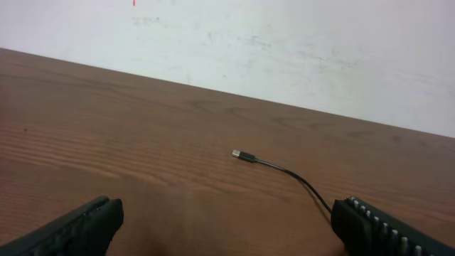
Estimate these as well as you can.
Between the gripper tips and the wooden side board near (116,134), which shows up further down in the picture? the gripper tips
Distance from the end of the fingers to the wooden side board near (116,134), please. 33.8 cm
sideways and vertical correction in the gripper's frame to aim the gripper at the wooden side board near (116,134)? left 18.5 cm, down 10.3 cm
